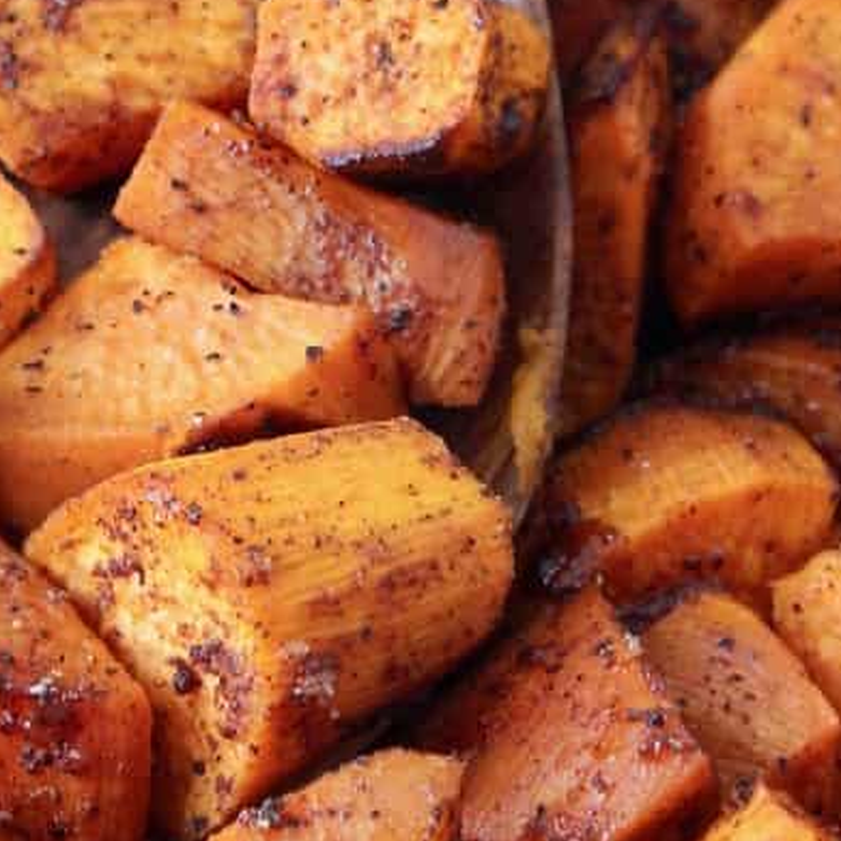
If I'm looking through this camera, how far away is the roasted sweet potato cube @ [280, 596]? Report lengths in mm.
Answer:
335 mm
Tell me the width of the roasted sweet potato cube @ [280, 596] in the real world. Report lengths in mm.
Answer:
21 mm
